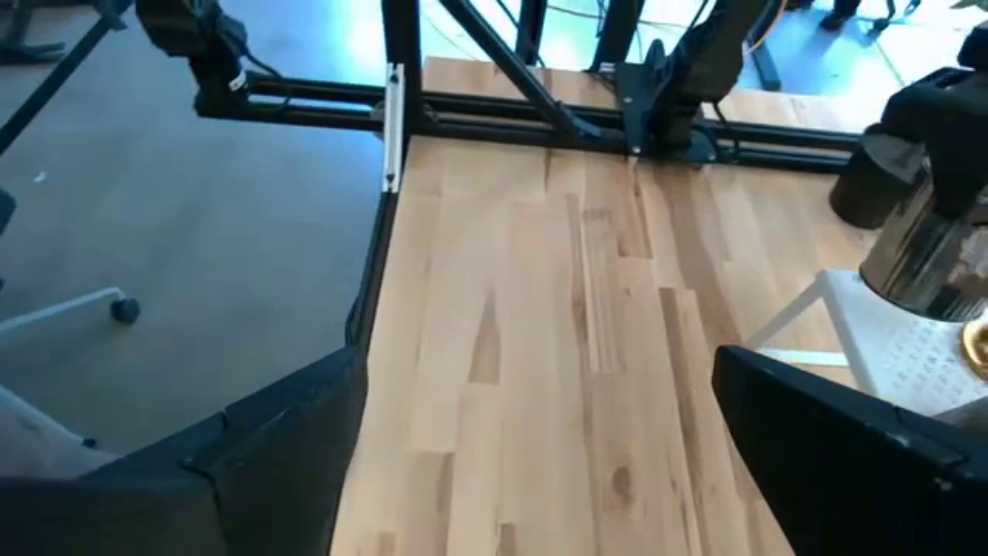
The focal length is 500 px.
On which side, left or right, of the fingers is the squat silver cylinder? right
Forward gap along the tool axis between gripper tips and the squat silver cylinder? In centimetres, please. ~21 cm
